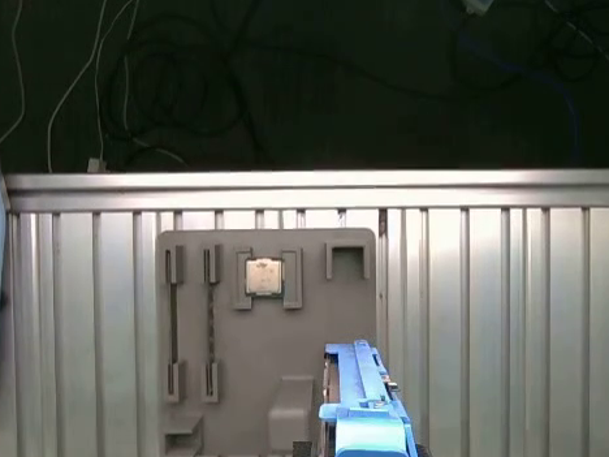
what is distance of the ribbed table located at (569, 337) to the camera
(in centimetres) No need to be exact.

About 49cm.

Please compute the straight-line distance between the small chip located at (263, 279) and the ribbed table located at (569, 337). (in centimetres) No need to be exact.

About 31cm.

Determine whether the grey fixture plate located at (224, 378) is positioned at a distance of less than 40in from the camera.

Yes.

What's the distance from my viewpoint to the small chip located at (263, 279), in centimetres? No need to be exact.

About 48cm.

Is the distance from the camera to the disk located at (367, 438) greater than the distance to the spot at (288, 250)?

No.

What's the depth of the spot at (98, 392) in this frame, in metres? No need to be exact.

About 0.51m.

